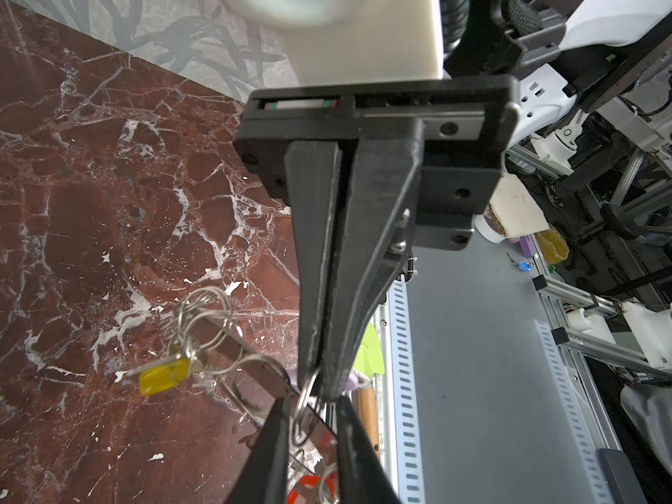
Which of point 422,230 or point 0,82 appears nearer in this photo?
point 422,230

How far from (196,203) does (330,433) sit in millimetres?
428

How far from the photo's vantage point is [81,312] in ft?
0.973

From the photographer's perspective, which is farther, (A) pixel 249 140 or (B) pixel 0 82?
(B) pixel 0 82

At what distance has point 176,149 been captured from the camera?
1.506ft

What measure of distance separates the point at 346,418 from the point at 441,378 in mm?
445

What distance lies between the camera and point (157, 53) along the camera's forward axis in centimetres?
57.1

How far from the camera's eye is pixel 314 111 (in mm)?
106

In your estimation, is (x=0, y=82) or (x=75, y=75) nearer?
(x=0, y=82)

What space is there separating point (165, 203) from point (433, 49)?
1.379 feet

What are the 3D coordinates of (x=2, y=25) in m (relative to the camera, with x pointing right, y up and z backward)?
(-0.555, 0.352, -0.424)

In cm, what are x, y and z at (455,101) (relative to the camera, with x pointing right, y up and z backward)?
(4.0, 4.8, -10.0)

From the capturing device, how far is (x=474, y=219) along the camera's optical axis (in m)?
0.132

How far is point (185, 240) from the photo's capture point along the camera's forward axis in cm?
39.1

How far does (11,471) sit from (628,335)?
1.214 m

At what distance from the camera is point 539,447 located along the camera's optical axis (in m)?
0.489

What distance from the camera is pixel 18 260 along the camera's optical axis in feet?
0.957

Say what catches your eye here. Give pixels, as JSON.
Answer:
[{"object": "small silver split ring", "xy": [306, 393]}]
